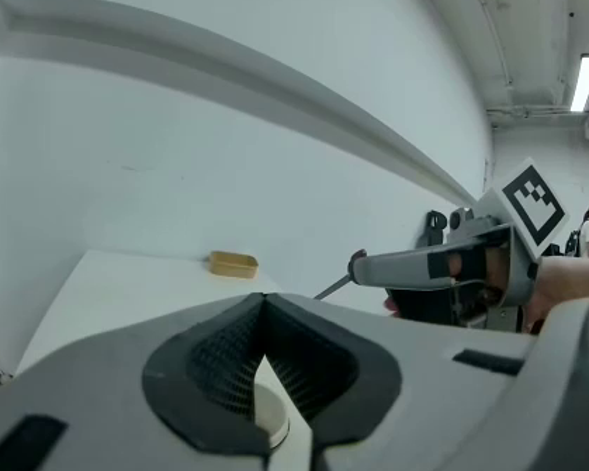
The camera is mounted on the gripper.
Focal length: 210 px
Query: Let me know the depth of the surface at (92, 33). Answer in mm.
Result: 284
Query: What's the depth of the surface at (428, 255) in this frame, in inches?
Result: 5.9
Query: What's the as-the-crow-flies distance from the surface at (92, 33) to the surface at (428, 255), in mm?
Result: 967
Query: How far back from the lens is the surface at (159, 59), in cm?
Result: 45.0
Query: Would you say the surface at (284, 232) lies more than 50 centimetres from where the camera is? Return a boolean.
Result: True
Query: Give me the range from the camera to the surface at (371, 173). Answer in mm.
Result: 1189
